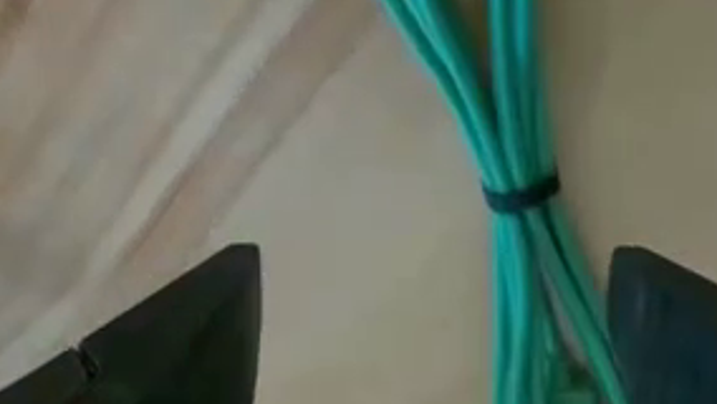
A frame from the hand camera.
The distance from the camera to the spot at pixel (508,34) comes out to 14.7 centimetres.
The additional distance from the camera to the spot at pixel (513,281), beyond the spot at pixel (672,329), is 8.6 centimetres.
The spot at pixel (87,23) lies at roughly 16.6 centimetres from the camera.
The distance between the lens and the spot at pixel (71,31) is 16.7 centimetres.
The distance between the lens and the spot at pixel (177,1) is 16.1 centimetres.
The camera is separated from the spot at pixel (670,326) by 8.5 centimetres.
